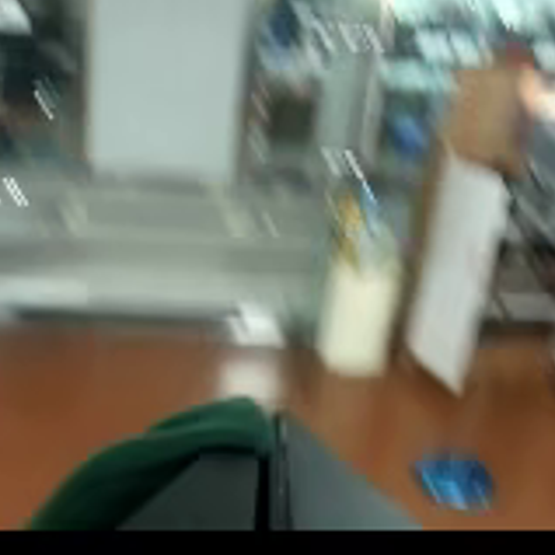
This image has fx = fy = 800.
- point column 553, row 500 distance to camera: 4.0 feet
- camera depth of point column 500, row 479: 4.1 feet
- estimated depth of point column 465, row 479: 4.1 feet
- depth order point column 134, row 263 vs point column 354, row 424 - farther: Point column 134, row 263
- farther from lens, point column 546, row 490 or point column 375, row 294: Point column 375, row 294
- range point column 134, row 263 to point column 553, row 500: 3.2 feet
